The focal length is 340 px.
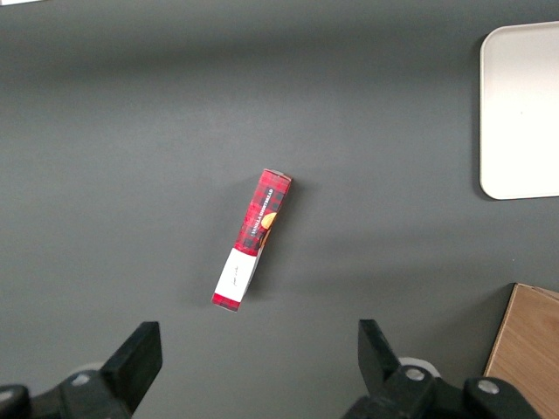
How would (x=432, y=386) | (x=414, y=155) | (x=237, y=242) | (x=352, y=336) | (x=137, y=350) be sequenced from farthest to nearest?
(x=352, y=336) → (x=414, y=155) → (x=237, y=242) → (x=137, y=350) → (x=432, y=386)

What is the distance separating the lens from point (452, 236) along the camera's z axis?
21.71 inches

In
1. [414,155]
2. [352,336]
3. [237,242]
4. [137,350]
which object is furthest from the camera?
[352,336]

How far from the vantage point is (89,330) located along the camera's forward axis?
59.1 centimetres

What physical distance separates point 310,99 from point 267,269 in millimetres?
284

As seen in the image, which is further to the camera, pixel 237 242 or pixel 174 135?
pixel 174 135

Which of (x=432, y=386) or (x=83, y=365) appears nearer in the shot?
(x=432, y=386)

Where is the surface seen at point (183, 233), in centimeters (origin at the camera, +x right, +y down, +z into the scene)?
(-16.3, 3.2, 56.4)

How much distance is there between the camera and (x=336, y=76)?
0.53 m

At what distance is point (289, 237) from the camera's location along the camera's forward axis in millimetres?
560

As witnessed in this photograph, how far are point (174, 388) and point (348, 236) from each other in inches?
16.18

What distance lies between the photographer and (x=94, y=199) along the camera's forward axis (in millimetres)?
561

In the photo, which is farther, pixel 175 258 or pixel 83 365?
pixel 83 365

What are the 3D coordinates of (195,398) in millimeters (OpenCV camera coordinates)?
(-156, 331, 604)

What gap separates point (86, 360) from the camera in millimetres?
619

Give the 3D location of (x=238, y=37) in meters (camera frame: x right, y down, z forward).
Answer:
(-0.068, -0.273, 0.523)

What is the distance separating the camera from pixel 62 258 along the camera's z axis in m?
0.57

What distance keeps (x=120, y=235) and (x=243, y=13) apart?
408 millimetres

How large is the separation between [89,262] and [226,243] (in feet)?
0.78

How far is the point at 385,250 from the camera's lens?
557 millimetres

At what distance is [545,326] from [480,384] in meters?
0.52

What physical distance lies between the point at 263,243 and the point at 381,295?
0.22m

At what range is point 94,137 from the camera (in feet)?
1.80
